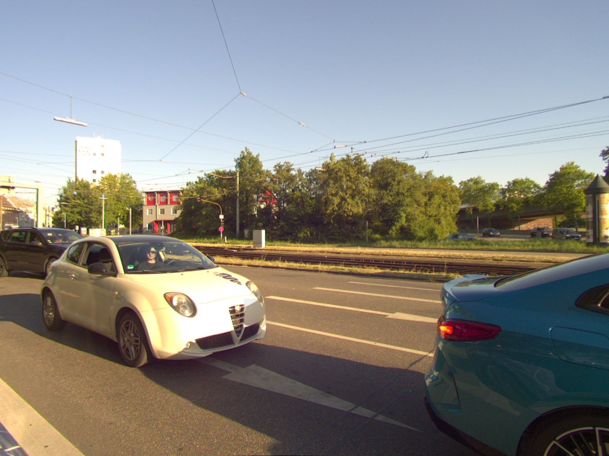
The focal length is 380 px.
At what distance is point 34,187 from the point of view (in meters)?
36.1

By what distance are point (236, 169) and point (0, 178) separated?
33602 millimetres

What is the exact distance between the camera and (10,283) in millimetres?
10804

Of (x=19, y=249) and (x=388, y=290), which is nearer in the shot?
(x=388, y=290)

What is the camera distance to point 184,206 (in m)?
69.1

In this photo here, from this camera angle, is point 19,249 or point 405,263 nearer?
point 19,249

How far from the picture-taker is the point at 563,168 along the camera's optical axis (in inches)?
2968

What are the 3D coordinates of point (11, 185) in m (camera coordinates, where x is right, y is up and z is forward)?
(-27.85, 3.97, 34.56)

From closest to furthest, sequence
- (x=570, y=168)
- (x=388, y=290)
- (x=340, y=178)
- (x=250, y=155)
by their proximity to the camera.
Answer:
(x=388, y=290), (x=340, y=178), (x=250, y=155), (x=570, y=168)

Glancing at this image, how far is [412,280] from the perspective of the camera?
12016 millimetres

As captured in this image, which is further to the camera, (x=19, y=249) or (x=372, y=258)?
(x=372, y=258)

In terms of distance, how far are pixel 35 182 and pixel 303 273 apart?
38.6 metres

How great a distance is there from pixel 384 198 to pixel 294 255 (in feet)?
78.3

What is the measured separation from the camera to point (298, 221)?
52716 mm

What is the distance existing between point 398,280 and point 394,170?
3719cm

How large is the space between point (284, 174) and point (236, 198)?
10.3 metres

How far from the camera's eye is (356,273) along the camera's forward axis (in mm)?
13209

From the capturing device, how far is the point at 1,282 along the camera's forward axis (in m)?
11.1

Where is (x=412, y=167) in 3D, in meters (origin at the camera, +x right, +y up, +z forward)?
(13.79, 7.60, 49.50)

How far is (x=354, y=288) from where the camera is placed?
10.0 metres

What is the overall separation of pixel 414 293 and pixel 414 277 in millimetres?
2888

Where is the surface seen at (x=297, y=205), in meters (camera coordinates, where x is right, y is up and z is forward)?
(-1.18, 3.65, 62.97)

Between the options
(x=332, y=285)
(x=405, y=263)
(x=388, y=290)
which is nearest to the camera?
(x=388, y=290)
